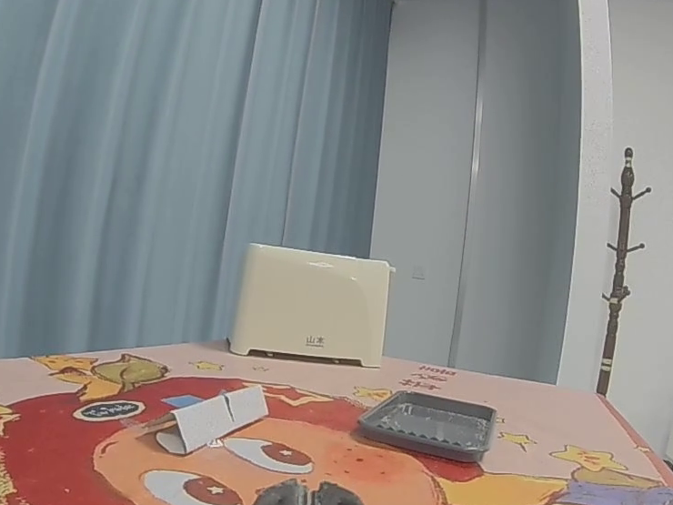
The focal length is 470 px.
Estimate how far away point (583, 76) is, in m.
1.527
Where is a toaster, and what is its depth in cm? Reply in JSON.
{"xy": [315, 306], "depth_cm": 67.6}
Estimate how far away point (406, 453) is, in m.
0.343
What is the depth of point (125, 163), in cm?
116.0
